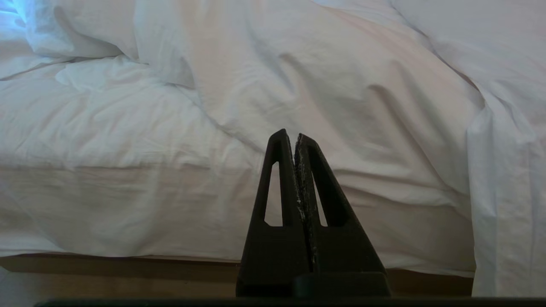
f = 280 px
Would the surface at (160,168) be farther from the viewpoint than the surface at (32,251)? Reply YES or NO. Answer: NO
how much further is the surface at (248,60) than the surface at (488,221) from the cam
Round it. Tell me briefly. Answer: Around 14 centimetres, I think.
Which is farther away in this picture, the surface at (139,27) or the surface at (374,153)? Answer in a sentence. Answer: That's the surface at (139,27).
What's the camera's distance to the surface at (146,169)? Round it. Answer in a sentence. Answer: That's 41 centimetres.
Tell me how far it is between the surface at (160,168) and the surface at (139,27). Round it. Tell me briefly. Answer: Just about 28 centimetres.
